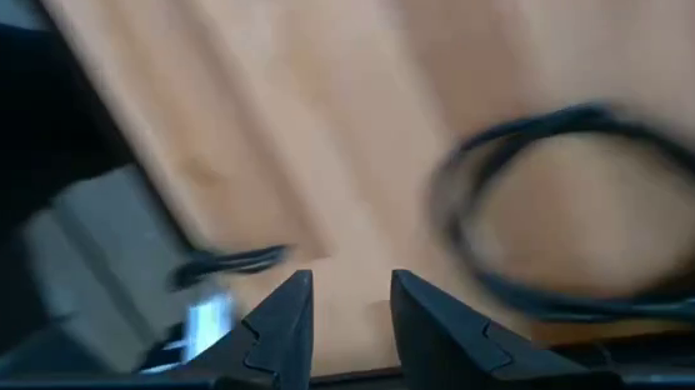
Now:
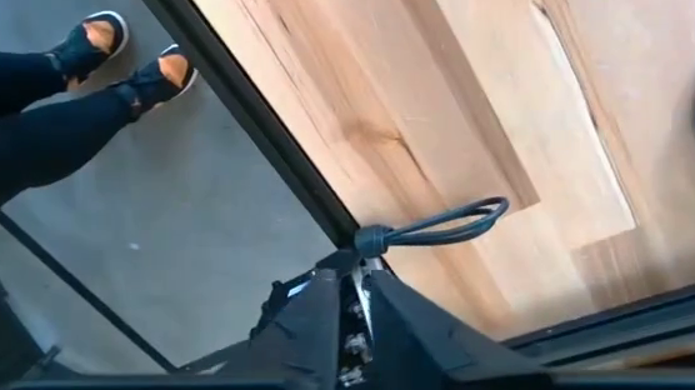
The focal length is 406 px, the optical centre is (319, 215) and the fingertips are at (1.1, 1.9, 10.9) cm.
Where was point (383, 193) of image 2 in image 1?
[218, 219]
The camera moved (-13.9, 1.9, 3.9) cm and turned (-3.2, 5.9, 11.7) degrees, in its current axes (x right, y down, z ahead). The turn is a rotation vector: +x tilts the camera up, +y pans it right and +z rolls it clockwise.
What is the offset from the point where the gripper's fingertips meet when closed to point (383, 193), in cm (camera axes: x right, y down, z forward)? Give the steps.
Match in image 1: (218, 219)
Lens distortion: small
Without the rotation = (218, 219) rotated by (3.2, -5.9, -11.7) degrees = (173, 222)
Parallax in x = 173 − 383 = -210 px
Pixels from centre = 173 − 319 = -146 px
Depth = (focal length × move right − pixels from centre × move ahead) ÷ parallax = (406 × (-13.9) − (-146) × 3.9) ÷ (-210) = (-5643.4 − (-569.4)) ÷ (-210) = -5074 ÷ (-210) = 24.2 cm
Right of the camera = (x − centre x) × depth ÷ focal length = (383 − 319) × 24.2 ÷ 406 = 3.8 cm
Down from the camera = (y − centre y) × depth ÷ focal length = (193 − 215) × 24.2 ÷ 406 = -1.3 cm
Offset = (right, down, depth) − fingertips = (3.8, -1.3, 24.2) − (1.1, 1.9, 10.9) = (2.7, -3.2, 13.3) cm
Between the fingers? no
